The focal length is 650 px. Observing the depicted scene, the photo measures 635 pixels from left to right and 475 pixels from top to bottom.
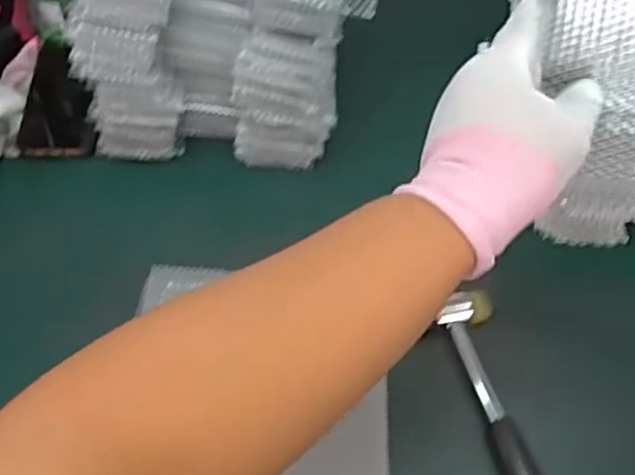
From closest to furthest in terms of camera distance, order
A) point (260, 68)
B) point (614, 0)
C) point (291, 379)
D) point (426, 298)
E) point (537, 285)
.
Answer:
point (291, 379), point (426, 298), point (614, 0), point (260, 68), point (537, 285)

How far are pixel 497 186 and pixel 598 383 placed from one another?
31.5cm

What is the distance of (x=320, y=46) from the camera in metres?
0.531

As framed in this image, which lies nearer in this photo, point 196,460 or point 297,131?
point 196,460

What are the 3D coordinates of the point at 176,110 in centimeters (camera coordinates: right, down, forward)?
(-12.8, -11.2, 57.3)

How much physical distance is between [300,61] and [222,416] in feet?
1.159

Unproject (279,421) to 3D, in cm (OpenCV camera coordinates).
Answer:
(-1.6, 7.7, 26.4)

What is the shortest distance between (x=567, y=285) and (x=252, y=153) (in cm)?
30.0

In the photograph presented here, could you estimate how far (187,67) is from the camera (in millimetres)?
564

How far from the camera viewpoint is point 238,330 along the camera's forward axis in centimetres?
25.6

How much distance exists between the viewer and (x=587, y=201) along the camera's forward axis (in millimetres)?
554

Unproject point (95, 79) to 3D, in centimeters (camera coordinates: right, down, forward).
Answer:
(-18.7, -13.1, 52.9)

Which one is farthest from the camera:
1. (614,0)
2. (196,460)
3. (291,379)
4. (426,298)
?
(614,0)

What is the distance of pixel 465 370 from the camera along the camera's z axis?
48.8 cm

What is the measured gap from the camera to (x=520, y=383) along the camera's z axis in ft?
1.865

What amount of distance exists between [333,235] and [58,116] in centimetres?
65.3

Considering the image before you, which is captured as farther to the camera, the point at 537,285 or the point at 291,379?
the point at 537,285

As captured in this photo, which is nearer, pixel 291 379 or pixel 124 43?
pixel 291 379

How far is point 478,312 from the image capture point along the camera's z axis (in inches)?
20.44

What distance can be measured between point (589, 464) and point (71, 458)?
0.446 m

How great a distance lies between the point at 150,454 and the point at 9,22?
0.617 m

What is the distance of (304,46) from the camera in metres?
0.526

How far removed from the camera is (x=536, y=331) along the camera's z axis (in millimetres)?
576
